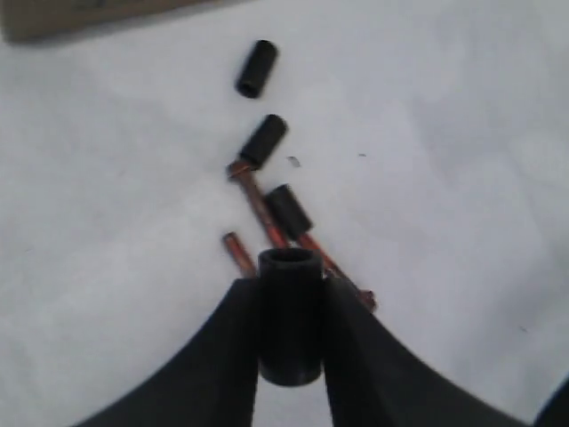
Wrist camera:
### Distance from camera to the black sleeve at pixel (290, 342): does it exceed 70 mm? Answer yes or no.
Yes.

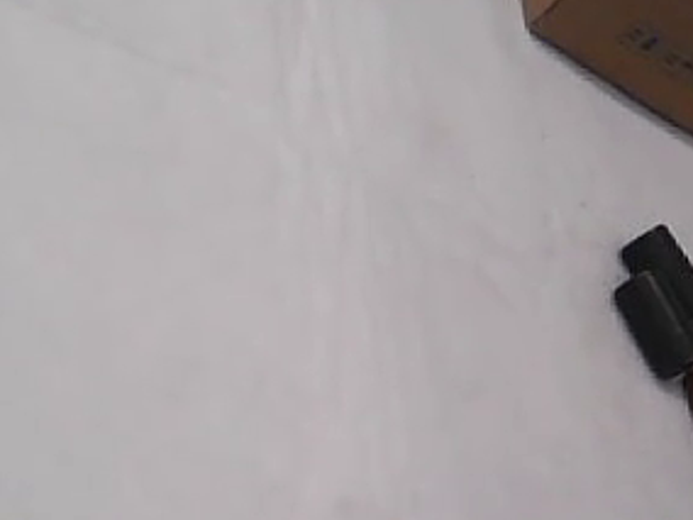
### Distance from camera to the open box at pixel (657, 28): does it exceed 300 mm? Answer yes or no.
Yes.

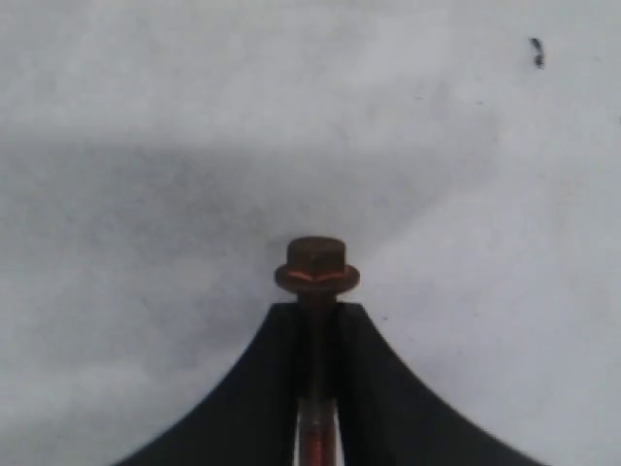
### Distance from camera to the point at (300, 172): does it exceed 240 mm? Answer yes or no.
No.

